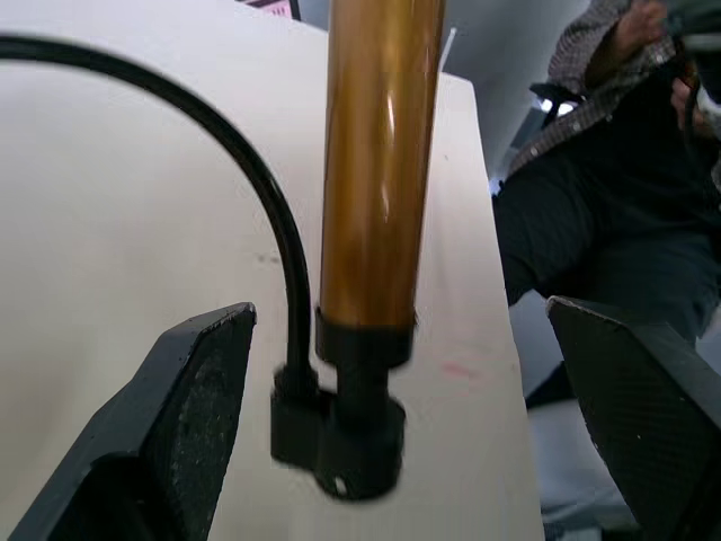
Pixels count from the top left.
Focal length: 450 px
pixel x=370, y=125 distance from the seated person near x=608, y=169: 94.5cm.
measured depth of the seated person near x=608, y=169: 87.8cm.
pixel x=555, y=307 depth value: 10.3cm.
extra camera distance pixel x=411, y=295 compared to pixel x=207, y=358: 2.2cm.
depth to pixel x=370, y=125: 9.0cm.
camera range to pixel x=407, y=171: 9.3cm.
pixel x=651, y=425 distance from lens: 6.9cm.
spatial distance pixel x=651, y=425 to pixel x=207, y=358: 7.2cm.
